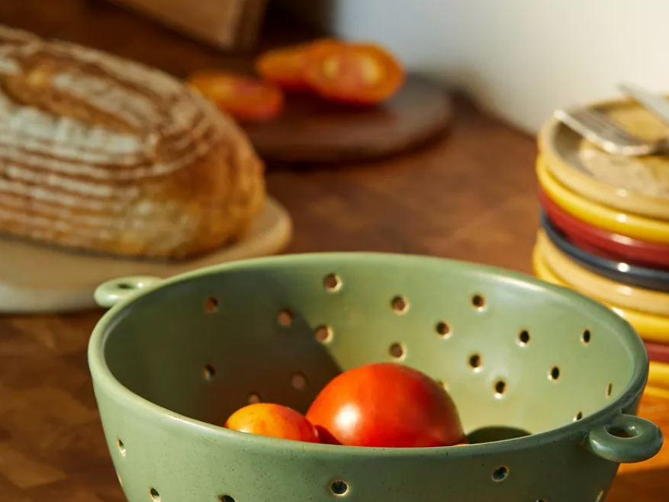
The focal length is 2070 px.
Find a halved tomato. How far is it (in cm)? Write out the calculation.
Position in the image: (352, 72)
Edges: (304, 65), (403, 79)
Span in the image = √((403 − 304)² + (79 − 65)²) = 100 px
Real span ≈ 8.5 cm
Depth = focal length × real span / span in the image = 2070 × 8.5 / 100 = 175.9 cm
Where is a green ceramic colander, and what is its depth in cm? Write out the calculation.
Position in the image: (345, 497)
Edges: (106, 426), (656, 452)
Span in the image = √((656 − 106)² + (452 − 426)²) = 551 px
Real span ≈ 26.0 cm
Depth = focal length × real span / span in the image = 2070 × 26.0 / 551 = 97.7 cm
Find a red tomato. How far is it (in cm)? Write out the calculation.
Position in the image: (385, 409)
Edges: (311, 405), (458, 416)
Span in the image = √((458 − 311)² + (416 − 405)²) = 147 px
Real span ≈ 7.3 cm
Depth = focal length × real span / span in the image = 2070 × 7.3 / 147 = 102.8 cm
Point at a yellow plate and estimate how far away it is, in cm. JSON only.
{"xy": [620, 218], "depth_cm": 122.3}
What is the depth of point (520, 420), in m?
1.10
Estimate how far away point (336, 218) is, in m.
1.56
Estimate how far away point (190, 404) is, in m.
1.09
